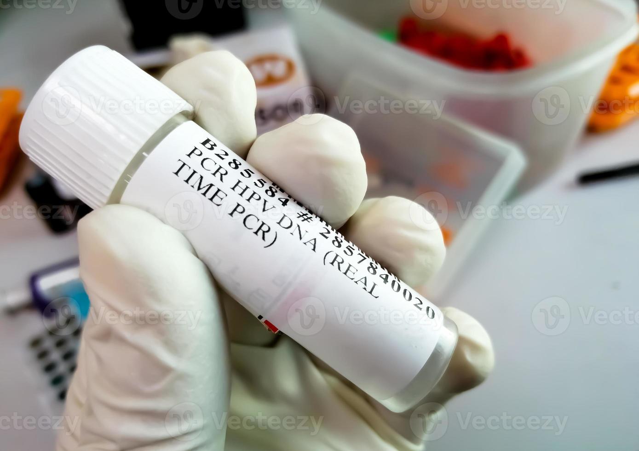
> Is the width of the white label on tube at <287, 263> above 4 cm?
No
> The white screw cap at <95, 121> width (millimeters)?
About 25 mm
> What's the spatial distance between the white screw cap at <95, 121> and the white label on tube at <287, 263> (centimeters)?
About 4.2 cm
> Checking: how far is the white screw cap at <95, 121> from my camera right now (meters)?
About 0.095 m
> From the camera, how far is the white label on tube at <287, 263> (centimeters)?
About 9.3 cm
